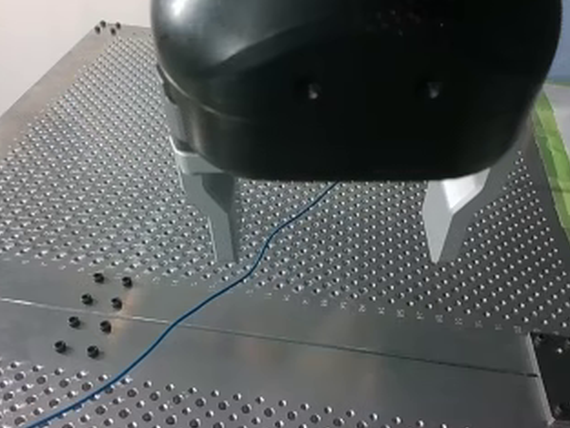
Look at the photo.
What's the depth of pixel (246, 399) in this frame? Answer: 48.1 cm
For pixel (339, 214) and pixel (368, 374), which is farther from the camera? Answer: pixel (339, 214)
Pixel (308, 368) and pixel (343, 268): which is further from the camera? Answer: pixel (343, 268)
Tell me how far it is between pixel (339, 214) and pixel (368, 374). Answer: 23.6 cm
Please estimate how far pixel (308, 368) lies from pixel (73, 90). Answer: 62.7 cm
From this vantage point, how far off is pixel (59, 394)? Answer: 47.4 cm
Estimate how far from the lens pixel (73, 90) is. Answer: 89.6 cm
